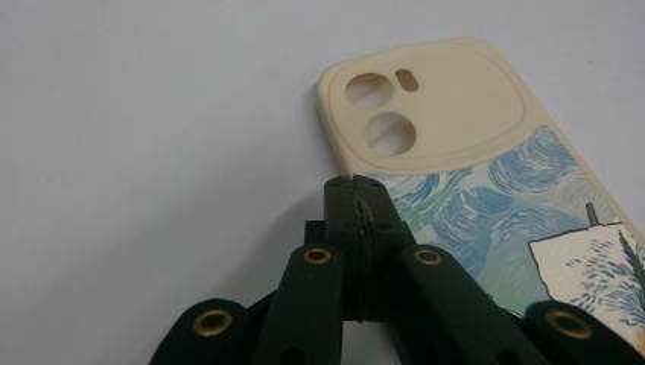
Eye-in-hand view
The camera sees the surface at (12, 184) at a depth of 12.6 cm.
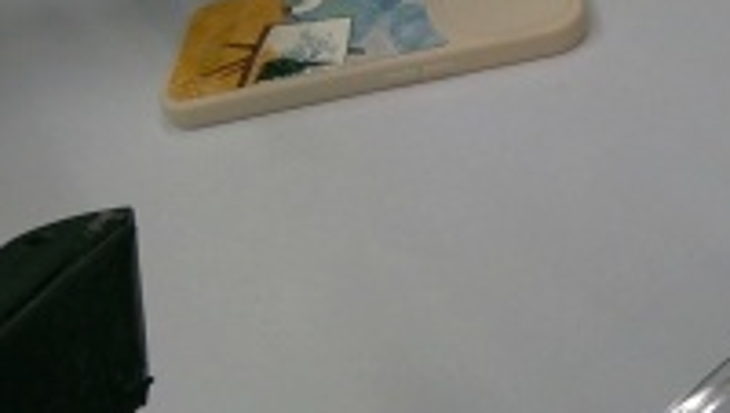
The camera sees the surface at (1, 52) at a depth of 41.5 cm.
